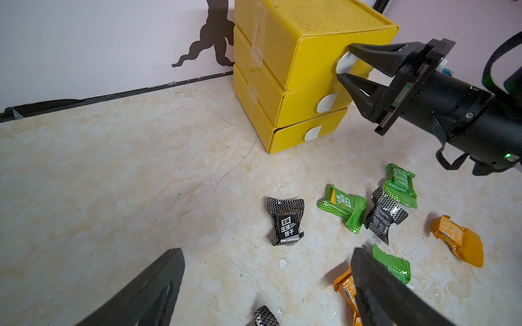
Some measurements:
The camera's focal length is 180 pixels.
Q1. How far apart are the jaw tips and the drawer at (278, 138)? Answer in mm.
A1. about 265 mm

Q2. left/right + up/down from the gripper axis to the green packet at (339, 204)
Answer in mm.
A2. 139 mm to the right, 134 mm down

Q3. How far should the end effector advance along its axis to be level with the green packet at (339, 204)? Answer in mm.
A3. about 194 mm

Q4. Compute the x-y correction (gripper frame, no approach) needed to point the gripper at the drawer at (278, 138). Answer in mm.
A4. 29 mm to the right, 41 mm down

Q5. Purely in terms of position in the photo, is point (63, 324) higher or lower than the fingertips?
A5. lower

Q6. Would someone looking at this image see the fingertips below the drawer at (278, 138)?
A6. yes

